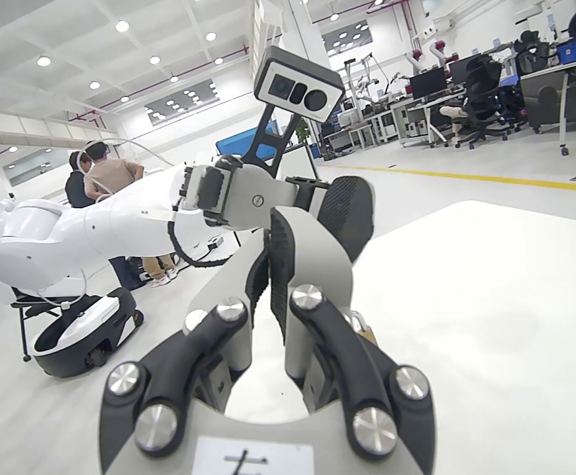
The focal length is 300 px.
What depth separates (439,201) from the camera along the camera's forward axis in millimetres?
2853

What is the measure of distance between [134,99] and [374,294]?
26.252 ft

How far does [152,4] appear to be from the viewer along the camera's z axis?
4300mm

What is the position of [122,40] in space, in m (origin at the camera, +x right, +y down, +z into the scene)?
(-2.949, -3.601, 4.822)

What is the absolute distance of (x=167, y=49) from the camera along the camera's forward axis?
18.645ft

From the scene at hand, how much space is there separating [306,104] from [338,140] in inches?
274.96

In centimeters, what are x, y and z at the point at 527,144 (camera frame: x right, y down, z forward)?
(272.2, -105.7, 343.1)

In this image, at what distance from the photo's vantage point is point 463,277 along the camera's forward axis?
1.350ft

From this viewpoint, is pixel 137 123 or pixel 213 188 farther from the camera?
pixel 137 123

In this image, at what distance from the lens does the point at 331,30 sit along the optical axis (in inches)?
265.66

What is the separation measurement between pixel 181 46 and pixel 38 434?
22.269 feet

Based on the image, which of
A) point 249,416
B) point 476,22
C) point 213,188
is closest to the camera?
point 213,188

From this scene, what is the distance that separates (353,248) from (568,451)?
19.7cm

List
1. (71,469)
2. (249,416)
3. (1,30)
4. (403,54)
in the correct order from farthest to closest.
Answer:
(403,54) > (1,30) > (71,469) > (249,416)

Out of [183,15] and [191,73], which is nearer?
[183,15]

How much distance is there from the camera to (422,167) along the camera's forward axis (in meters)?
4.218

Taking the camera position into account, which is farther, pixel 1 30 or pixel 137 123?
pixel 137 123

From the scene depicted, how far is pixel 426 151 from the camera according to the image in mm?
5061

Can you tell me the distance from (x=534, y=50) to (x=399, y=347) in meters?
4.954

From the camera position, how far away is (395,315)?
1.287 ft

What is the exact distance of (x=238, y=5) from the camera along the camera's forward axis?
17.420ft

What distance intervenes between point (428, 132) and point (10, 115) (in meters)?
8.023

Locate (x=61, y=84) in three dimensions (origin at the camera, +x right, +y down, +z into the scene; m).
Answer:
(-4.464, -3.049, 5.169)
